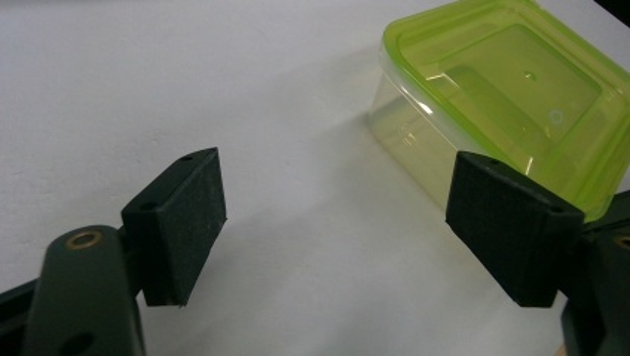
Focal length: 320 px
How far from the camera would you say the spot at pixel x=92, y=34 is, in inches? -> 6.0
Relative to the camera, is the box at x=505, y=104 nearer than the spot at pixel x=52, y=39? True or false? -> False
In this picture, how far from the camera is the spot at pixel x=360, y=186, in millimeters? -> 153
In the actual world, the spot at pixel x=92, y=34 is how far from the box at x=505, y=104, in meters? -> 0.241
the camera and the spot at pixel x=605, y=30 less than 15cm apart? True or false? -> False
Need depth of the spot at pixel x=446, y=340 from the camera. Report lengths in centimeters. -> 12.7
